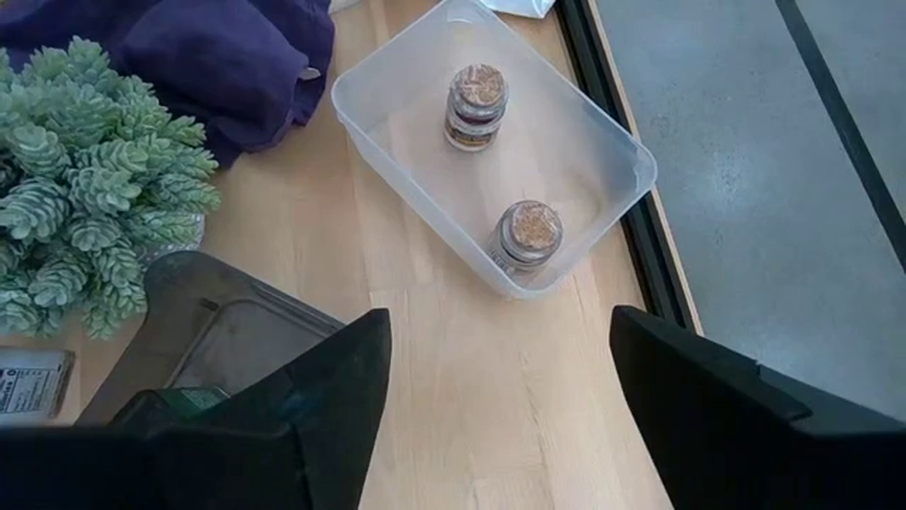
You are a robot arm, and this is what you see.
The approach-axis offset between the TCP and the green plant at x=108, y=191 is 4 inches.
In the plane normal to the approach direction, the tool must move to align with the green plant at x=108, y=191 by 6 inches to the left and 0 inches up.
